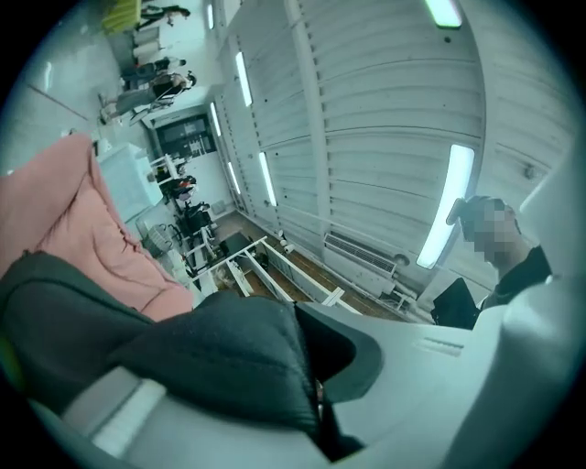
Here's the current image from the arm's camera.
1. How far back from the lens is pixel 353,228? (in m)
About 2.222 m.
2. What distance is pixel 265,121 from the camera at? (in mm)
That's 2542 mm.
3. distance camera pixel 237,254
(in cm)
The camera is 275.8 cm from pixel 237,254.
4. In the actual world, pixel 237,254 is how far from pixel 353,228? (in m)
They're about 2.306 m apart.
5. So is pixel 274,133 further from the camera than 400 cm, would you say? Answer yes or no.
No
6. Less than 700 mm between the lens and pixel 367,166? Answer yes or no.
No
